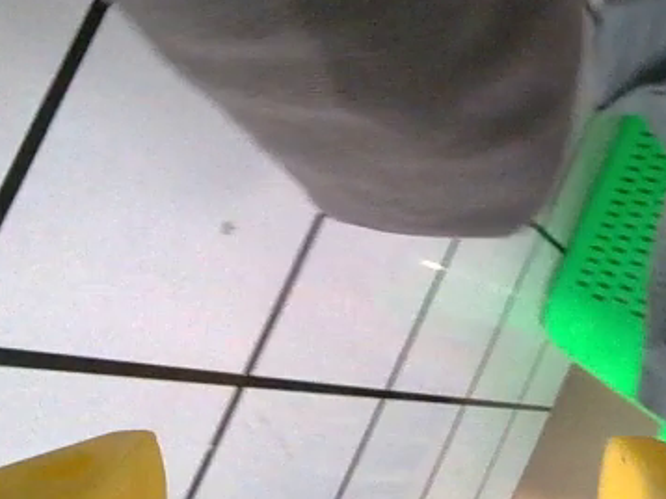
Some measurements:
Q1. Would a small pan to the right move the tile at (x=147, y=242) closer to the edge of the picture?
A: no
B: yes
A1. B

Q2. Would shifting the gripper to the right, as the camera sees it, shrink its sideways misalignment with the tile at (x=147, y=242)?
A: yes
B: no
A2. B

